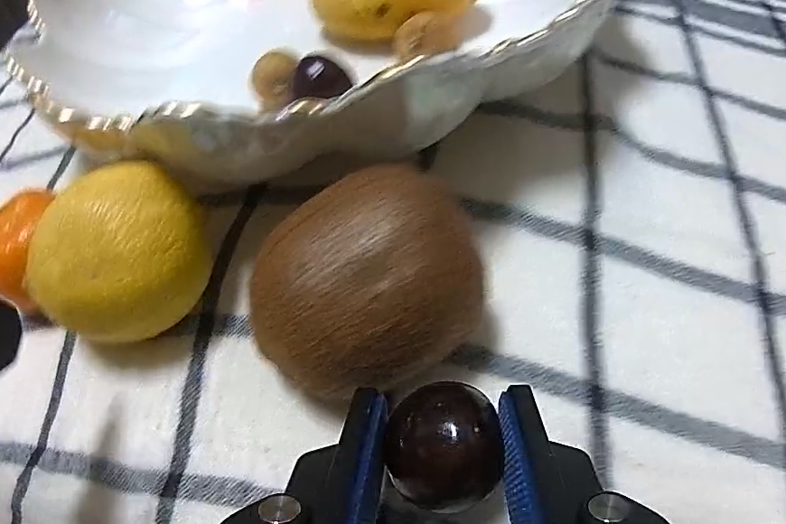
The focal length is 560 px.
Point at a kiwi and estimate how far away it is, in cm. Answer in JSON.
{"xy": [369, 281], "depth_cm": 12.3}
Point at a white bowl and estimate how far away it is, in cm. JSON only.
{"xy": [138, 57], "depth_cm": 24.2}
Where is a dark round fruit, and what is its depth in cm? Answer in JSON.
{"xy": [444, 440], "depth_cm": 10.6}
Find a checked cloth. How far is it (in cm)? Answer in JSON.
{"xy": [730, 302], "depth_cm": 16.0}
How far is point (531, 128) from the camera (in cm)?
20.9
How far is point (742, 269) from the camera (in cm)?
16.6
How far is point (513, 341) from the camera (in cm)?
15.9
